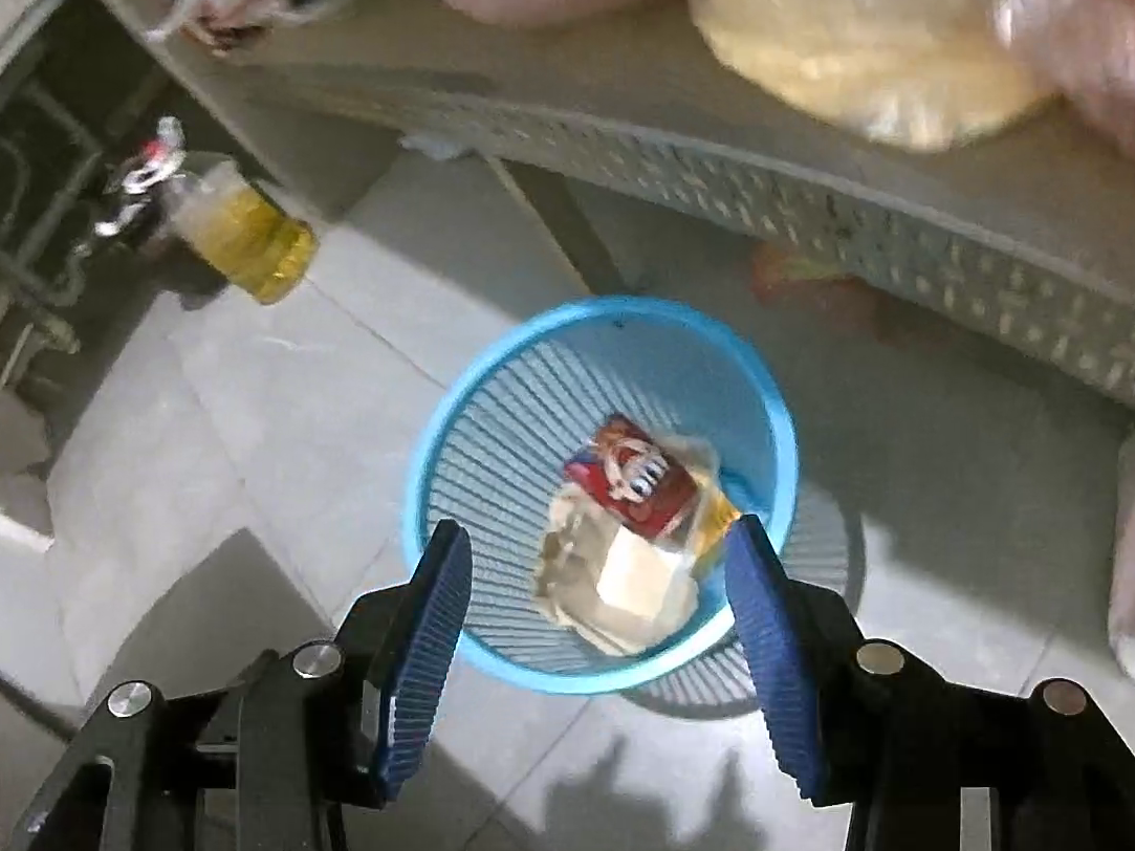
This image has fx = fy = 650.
(1) Is the red packet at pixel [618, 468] closer to the camera or farther from it than the bottle?
Solution: closer
(2) Someone wants to drag the red packet to the bottle. Do they drag it right or left in the picture?
Solution: left
(3) Compared with 10 centimeters, is the red packet wider? Write 1 for yes and 0 for no.
Solution: 0
